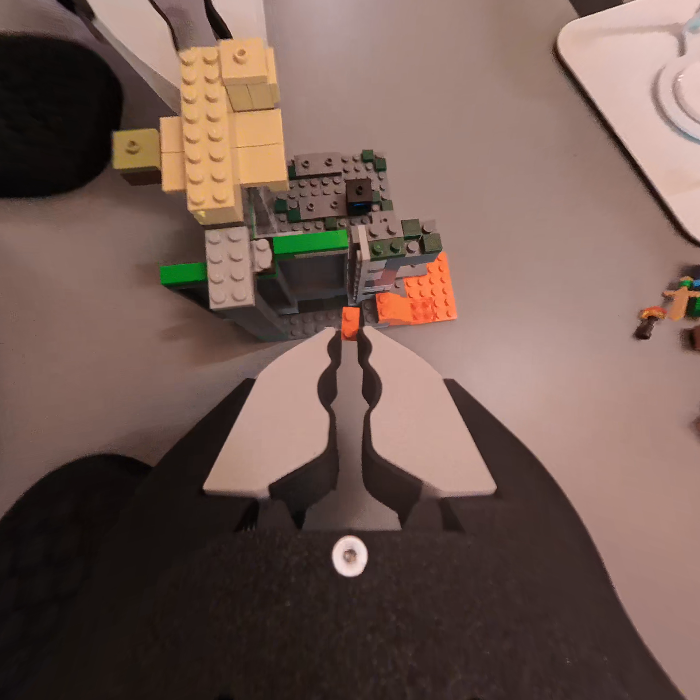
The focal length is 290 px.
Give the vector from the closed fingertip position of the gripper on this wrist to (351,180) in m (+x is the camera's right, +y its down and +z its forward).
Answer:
(0.001, -0.097, 0.039)

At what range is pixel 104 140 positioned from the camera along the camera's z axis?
0.212 metres

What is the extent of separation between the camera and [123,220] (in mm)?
209

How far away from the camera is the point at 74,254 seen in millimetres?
203

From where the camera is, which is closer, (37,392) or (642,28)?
(37,392)

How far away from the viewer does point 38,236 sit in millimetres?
205

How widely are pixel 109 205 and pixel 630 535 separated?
16.00 inches

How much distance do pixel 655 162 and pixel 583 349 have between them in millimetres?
164

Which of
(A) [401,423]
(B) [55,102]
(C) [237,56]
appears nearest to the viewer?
(A) [401,423]

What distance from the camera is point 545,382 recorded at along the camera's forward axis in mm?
194

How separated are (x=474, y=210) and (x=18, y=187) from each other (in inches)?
12.68

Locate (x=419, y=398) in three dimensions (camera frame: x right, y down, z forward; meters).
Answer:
(0.021, 0.014, 0.088)

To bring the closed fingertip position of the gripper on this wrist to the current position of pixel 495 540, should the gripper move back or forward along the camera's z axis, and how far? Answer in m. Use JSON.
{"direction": "back", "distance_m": 0.089}

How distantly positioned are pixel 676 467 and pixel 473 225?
0.672 feet

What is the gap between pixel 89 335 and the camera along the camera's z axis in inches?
7.57

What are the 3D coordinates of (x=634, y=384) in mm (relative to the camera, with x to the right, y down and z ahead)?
(190, 23, 196)

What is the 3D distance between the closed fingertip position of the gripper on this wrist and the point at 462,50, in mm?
282

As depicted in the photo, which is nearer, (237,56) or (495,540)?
(495,540)

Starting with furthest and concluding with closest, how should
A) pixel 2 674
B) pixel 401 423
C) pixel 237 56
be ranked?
1. pixel 2 674
2. pixel 237 56
3. pixel 401 423

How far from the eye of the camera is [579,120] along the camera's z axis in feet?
0.775

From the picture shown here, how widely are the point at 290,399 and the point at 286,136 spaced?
229 mm

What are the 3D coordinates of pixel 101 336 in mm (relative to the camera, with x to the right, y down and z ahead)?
(-163, -9, 192)

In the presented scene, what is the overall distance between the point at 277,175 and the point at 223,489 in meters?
0.111

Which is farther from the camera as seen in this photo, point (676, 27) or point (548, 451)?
point (676, 27)

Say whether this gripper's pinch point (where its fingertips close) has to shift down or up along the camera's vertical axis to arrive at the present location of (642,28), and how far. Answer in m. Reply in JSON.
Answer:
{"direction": "up", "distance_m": 0.267}

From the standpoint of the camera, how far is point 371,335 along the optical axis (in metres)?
0.118

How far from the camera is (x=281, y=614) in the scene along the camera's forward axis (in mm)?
43
